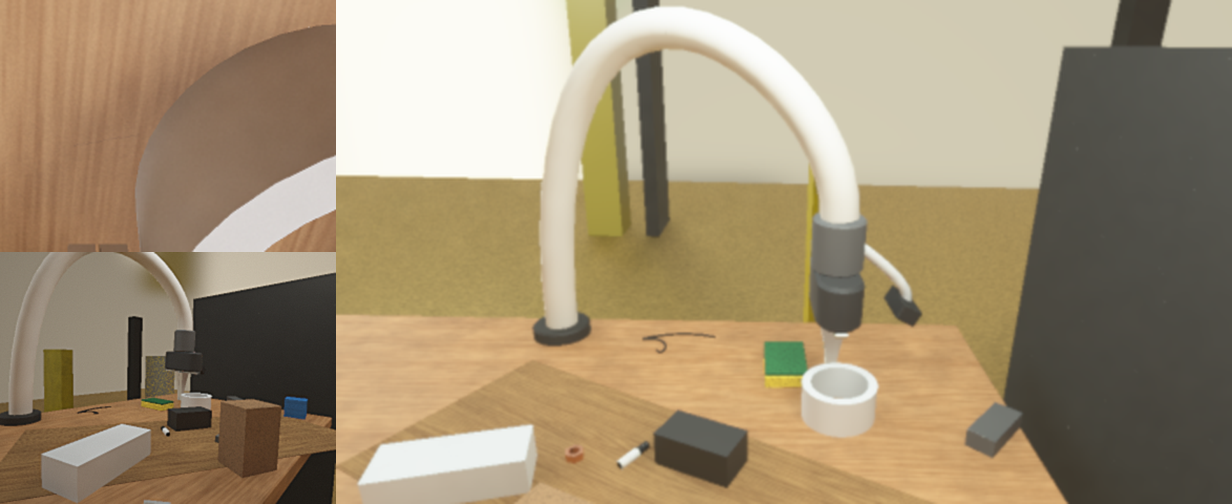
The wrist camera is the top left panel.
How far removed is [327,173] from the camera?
0.281 ft

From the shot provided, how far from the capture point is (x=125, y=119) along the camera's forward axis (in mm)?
131

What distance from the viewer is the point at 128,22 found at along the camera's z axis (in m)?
0.119

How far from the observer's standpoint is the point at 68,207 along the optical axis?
0.469 ft

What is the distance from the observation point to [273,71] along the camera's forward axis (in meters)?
0.112
